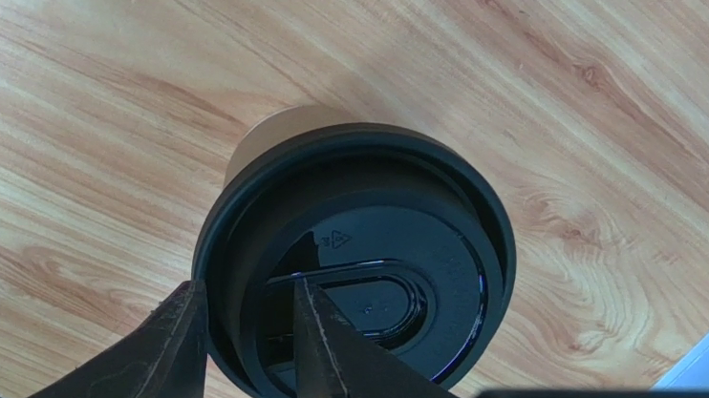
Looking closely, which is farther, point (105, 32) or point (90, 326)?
point (90, 326)

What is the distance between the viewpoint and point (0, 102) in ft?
0.693

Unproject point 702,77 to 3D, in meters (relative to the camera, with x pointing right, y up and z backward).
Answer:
(0.139, 0.049, -0.278)

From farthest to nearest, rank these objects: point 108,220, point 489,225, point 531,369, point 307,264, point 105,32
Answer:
point 531,369 > point 108,220 > point 105,32 > point 489,225 > point 307,264

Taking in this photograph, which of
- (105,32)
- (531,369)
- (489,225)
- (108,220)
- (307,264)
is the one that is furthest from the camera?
(531,369)

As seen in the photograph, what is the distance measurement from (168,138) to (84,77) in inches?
1.51

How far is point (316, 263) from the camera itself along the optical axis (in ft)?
0.494

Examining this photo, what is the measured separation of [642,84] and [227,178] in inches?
6.78

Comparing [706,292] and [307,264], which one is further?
[706,292]

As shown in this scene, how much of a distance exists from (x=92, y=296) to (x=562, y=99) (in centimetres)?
21.1

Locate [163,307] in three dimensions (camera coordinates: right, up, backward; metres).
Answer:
(-0.038, -0.022, -0.117)

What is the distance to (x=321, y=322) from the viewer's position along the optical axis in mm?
112

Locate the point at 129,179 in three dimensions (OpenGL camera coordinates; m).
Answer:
(-0.089, 0.008, -0.234)

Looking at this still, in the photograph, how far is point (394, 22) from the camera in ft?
0.780

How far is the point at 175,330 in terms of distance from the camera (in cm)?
10.3

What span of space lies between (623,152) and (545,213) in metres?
0.040

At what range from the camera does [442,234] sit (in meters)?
0.156

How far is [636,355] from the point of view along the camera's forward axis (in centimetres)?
33.1

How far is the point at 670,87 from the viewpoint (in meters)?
0.276

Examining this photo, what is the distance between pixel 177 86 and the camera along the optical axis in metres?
0.226

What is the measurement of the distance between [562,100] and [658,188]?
0.066 m

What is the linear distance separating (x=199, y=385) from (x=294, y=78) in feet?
0.464

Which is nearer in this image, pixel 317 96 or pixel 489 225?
pixel 489 225
